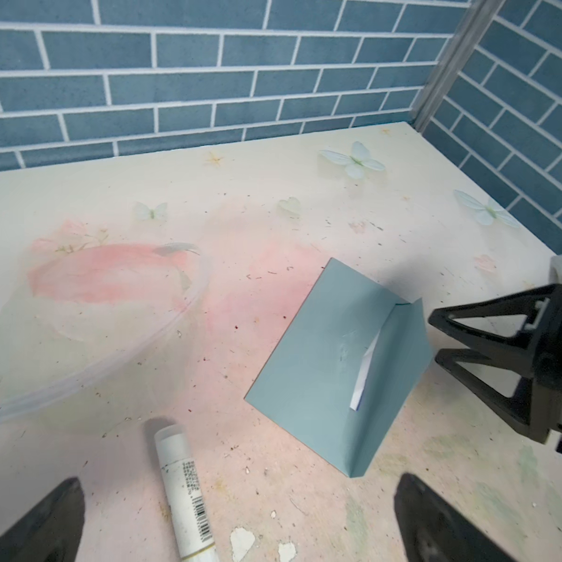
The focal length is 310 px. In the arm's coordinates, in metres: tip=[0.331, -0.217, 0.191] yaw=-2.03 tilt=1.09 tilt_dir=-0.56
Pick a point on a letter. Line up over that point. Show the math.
Letter: pixel (364, 375)
Going straight down, the gripper lands at: (190, 522)
Error right in the image ≈ 0.175 m
Error up in the image ≈ 0.121 m
Image right, in the arm's axes = (cos(yaw), sin(yaw)) = (cos(-2.03), sin(-2.03)) = (-0.443, -0.896)
Image up, in the arm's axes = (-sin(yaw), cos(yaw)) = (0.896, -0.443)
Move = error right × image right + error up × image up = 0.175 × (-0.443, -0.896) + 0.121 × (0.896, -0.443) = (0.031, -0.210) m
Target = tip + move = (0.331, -0.217) + (0.031, -0.210) = (0.362, -0.427) m
Length of the move = √(0.031² + (-0.210)²) = 0.212 m
Lined up to begin with (within 0.02 m)? 0.212 ≥ 0.02, so no
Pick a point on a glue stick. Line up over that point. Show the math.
Glue stick: pixel (184, 486)
Going straight down, the gripper lands at: (190, 522)
Error right in the image ≈ -0.007 m
Error up in the image ≈ 0.020 m
Image right, in the arm's axes = (cos(yaw), sin(yaw)) = (cos(-2.03), sin(-2.03)) = (-0.443, -0.896)
Image up, in the arm's axes = (-sin(yaw), cos(yaw)) = (0.896, -0.443)
Move = error right × image right + error up × image up = -0.007 × (-0.443, -0.896) + 0.020 × (0.896, -0.443) = (0.021, -0.003) m
Target = tip + move = (0.331, -0.217) + (0.021, -0.003) = (0.352, -0.220) m
Length of the move = √(0.021² + (-0.003)²) = 0.021 m
Lined up to begin with (within 0.02 m)? 0.021 ≥ 0.02, so no
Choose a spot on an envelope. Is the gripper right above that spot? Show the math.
Envelope: pixel (310, 350)
Going straight down, the gripper lands at: (190, 522)
Error right in the image ≈ 0.118 m
Error up in the image ≈ 0.144 m
Image right, in the arm's axes = (cos(yaw), sin(yaw)) = (cos(-2.03), sin(-2.03)) = (-0.443, -0.896)
Image up, in the arm's axes = (-sin(yaw), cos(yaw)) = (0.896, -0.443)
Move = error right × image right + error up × image up = 0.118 × (-0.443, -0.896) + 0.144 × (0.896, -0.443) = (0.077, -0.170) m
Target = tip + move = (0.331, -0.217) + (0.077, -0.170) = (0.408, -0.387) m
Length of the move = √(0.077² + (-0.170)²) = 0.187 m
Lined up (within 0.02 m)? 0.187 ≥ 0.02, so no
